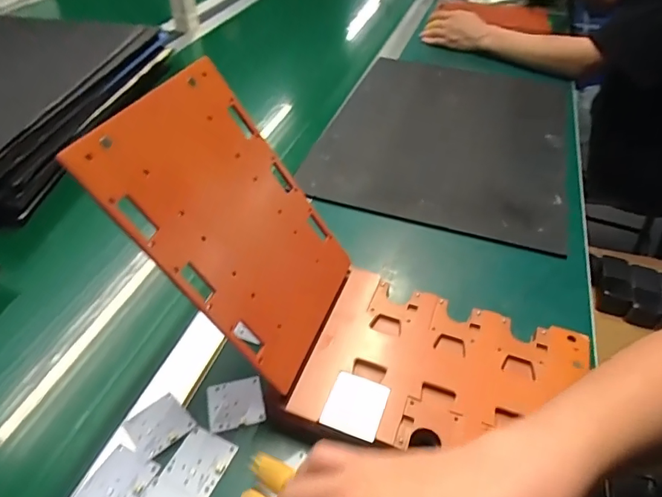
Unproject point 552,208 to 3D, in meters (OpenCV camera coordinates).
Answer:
(0.293, -0.053, 0.607)

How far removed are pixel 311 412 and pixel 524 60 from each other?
83.2 cm

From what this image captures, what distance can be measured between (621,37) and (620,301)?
496 mm

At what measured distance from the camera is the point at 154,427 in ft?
1.279

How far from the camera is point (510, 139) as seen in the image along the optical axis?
863mm

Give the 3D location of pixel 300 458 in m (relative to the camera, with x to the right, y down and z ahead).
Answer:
(-0.025, 0.172, 0.379)

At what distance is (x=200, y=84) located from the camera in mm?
364

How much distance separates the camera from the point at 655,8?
78.3cm

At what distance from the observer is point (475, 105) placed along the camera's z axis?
0.857 meters

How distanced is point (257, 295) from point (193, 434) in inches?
5.28

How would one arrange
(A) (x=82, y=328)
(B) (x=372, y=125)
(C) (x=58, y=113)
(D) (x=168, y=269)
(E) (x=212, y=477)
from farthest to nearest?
1. (B) (x=372, y=125)
2. (C) (x=58, y=113)
3. (A) (x=82, y=328)
4. (E) (x=212, y=477)
5. (D) (x=168, y=269)

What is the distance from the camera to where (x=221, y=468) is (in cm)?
36.8

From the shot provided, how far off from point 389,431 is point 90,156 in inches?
11.32

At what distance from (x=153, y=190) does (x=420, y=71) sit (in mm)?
681

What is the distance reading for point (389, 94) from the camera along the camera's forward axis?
0.842 meters

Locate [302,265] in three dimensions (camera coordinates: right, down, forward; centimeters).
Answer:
(-2.6, 1.6, 41.7)

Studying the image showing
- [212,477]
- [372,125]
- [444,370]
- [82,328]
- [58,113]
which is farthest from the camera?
[372,125]

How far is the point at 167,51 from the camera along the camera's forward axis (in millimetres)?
849

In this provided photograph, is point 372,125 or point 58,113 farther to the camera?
point 372,125

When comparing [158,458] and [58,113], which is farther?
[58,113]

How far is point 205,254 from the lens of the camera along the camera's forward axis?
1.102 ft

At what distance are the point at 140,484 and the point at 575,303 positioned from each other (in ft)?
1.450

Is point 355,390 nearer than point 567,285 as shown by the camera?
Yes
